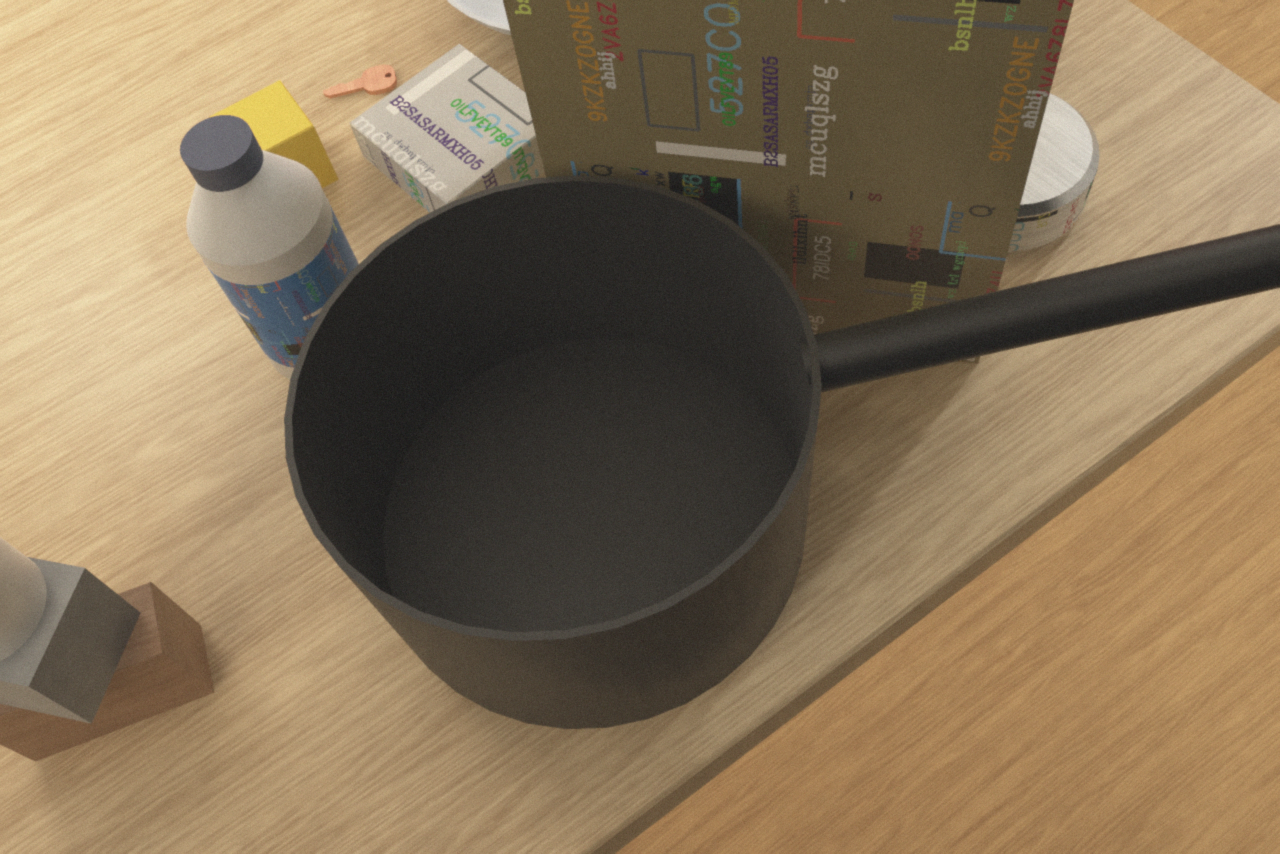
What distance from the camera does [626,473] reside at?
0.556 metres

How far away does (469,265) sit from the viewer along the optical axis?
530mm

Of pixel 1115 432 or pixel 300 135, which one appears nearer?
pixel 1115 432

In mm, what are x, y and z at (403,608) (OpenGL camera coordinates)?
(-80, -61, -413)

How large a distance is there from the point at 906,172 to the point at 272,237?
0.860ft

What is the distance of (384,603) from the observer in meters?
0.417

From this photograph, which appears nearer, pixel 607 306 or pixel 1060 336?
pixel 1060 336

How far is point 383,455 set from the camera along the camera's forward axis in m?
0.551

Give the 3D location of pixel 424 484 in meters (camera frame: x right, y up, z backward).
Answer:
(-0.099, -0.027, -0.563)

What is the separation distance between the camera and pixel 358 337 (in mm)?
504

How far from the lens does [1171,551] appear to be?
130.7 cm

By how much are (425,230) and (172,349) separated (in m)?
0.197

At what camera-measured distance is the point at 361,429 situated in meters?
0.525

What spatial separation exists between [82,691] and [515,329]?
24.0 centimetres

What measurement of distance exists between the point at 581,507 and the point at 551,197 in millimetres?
139

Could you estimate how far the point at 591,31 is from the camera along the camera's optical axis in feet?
1.452

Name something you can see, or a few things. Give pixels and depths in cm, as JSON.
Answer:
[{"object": "bottle", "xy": [263, 234], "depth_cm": 51.4}, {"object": "key", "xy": [368, 82], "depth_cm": 69.8}]

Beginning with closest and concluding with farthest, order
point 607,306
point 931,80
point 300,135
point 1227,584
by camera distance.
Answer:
point 931,80 < point 607,306 < point 300,135 < point 1227,584
